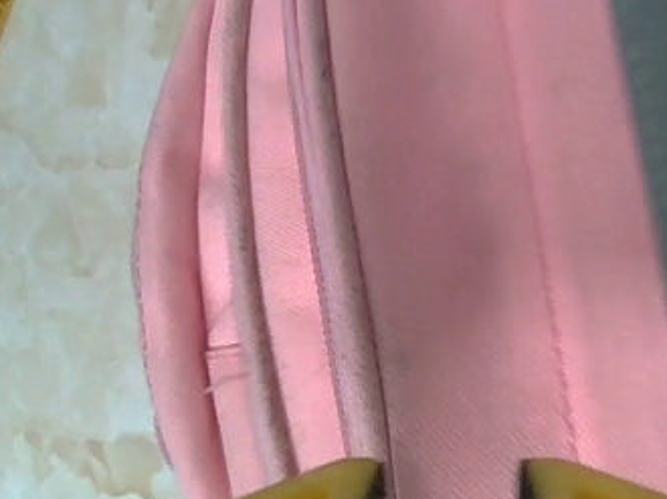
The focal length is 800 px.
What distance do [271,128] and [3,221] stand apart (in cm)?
23.7

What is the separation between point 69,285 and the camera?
0.337 metres

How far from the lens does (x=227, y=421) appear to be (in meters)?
0.189

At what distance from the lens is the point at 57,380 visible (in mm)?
343

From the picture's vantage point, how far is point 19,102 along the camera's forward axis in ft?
1.146

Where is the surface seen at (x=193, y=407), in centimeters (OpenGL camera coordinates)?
(-3.2, -3.6, -19.2)

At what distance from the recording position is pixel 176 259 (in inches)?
7.66

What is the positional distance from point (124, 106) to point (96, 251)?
58 mm

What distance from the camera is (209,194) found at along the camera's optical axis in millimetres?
193

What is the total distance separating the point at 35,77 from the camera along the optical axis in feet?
1.126

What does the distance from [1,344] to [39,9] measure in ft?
0.465

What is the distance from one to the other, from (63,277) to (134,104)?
78 mm

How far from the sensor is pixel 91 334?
1.087 ft

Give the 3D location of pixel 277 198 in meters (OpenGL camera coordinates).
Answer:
(-0.010, 0.010, -0.159)

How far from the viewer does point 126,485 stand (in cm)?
32.5

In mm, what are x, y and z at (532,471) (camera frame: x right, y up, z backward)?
(21, -24, -84)
